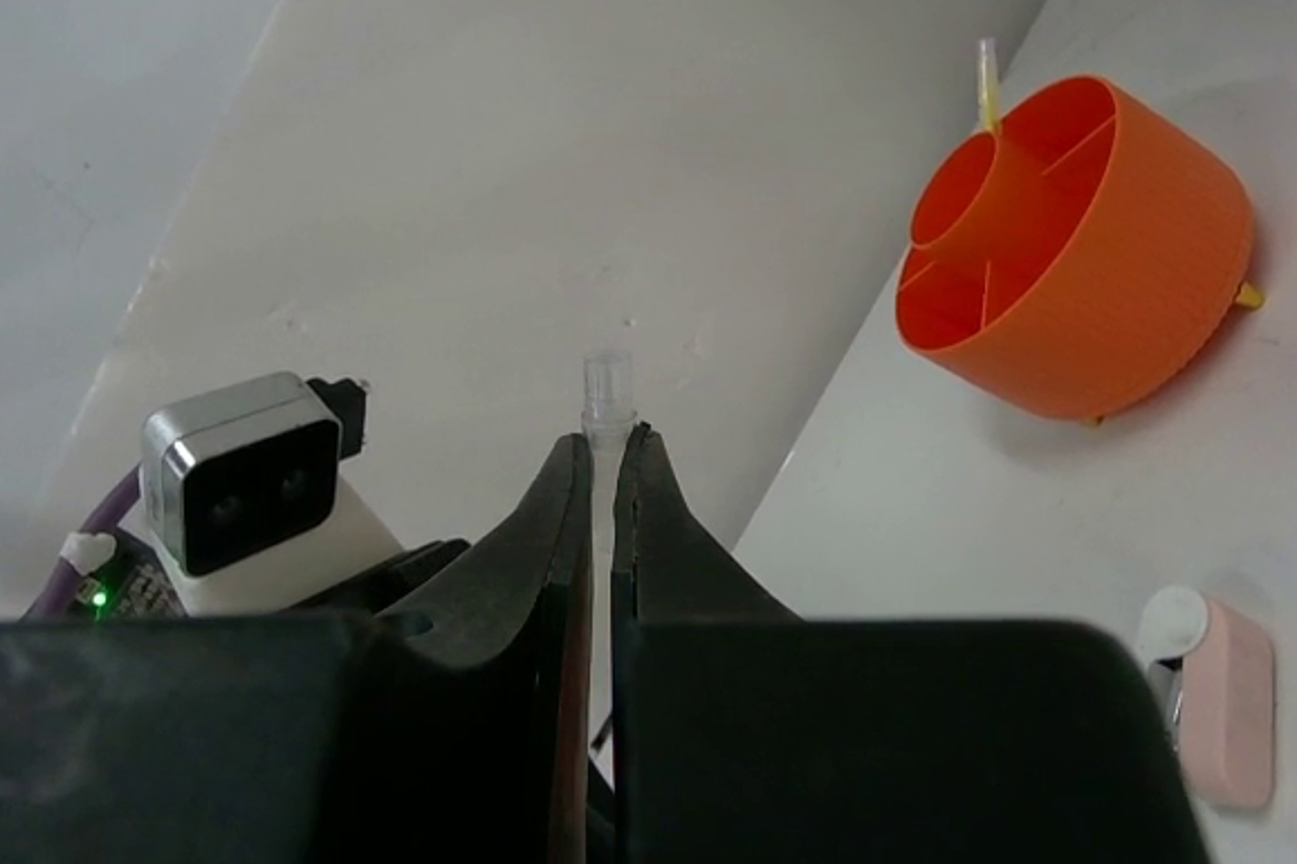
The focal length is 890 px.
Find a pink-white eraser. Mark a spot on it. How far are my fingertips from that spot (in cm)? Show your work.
Where the fingertips would meet: at (617, 451), depth: about 14.9 cm
Pink-white eraser: at (1215, 665), depth: about 28.4 cm
Ahead = object depth - fingertip depth = 28.4 - 14.9 = 13.5 cm
Right of the fingertips: about 18.9 cm
Down from the fingertips: about 8.8 cm
Straight-line distance = sqrt(ahead^2 + right^2 + down^2) = sqrt(13.5^2 + 18.9^2 + 8.8^2) = 24.8 cm
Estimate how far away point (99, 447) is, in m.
0.746
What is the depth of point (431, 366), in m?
0.756
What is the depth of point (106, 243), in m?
0.730
